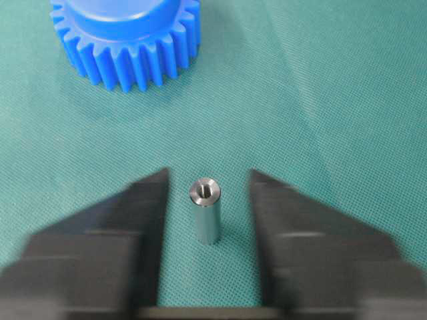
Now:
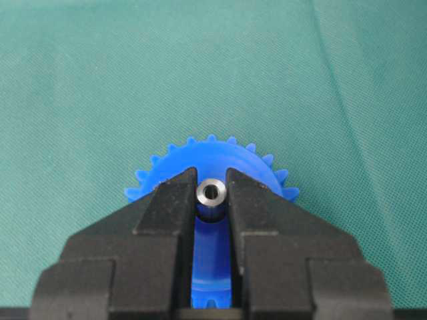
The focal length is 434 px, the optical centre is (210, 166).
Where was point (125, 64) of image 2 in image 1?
out of view
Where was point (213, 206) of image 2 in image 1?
moved
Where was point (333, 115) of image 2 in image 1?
out of view
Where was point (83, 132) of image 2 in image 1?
out of view
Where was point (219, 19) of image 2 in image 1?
out of view
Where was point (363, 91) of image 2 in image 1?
out of view
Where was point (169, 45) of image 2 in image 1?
out of view
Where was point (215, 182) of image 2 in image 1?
moved
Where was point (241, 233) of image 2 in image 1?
on the gripper
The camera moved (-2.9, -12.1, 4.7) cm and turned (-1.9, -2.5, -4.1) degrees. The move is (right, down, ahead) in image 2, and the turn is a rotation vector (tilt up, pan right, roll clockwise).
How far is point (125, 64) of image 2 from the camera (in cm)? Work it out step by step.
In image 1: out of view, so can't triangulate
Depth ≈ 25.2 cm
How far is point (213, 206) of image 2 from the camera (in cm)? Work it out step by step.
In image 1: it moved, so can't triangulate
Depth ≈ 14.1 cm
